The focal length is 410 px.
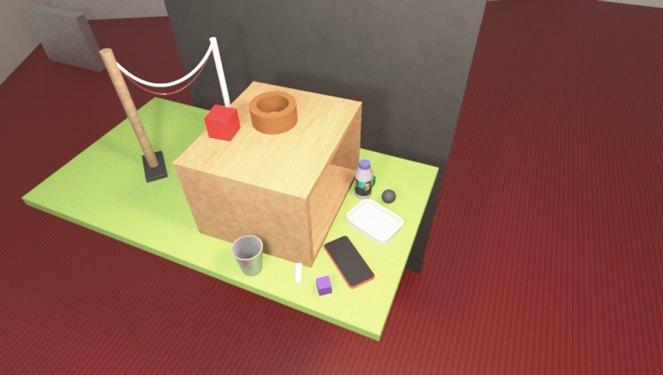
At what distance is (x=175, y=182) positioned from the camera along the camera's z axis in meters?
1.18

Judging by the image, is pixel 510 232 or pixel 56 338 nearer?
pixel 56 338

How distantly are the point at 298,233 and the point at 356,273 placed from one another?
0.17 metres

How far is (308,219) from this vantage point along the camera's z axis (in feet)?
2.79

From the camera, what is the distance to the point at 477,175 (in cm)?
238.4

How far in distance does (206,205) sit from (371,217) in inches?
16.39

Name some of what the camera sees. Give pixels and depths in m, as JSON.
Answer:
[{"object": "cube", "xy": [324, 285], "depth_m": 0.897}, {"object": "ball", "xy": [388, 196], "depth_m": 1.082}, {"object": "phone", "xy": [349, 262], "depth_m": 0.966}, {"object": "tray", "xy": [374, 221], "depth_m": 1.062}]

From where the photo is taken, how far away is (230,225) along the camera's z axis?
0.97 metres

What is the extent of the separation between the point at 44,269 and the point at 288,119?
1.73 m

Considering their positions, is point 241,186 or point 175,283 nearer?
point 241,186

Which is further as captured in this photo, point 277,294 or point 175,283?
point 175,283

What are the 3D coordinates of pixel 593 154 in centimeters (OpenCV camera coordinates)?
(160.5, -20.4, 250.3)

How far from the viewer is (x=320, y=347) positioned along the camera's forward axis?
5.470 ft

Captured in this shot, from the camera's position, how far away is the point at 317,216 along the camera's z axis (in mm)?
1059

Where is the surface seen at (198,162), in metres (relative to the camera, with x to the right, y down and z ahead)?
(-0.288, -0.055, 0.882)

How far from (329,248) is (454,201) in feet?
4.66

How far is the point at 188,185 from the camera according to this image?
0.92 metres

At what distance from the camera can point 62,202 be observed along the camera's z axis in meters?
1.13
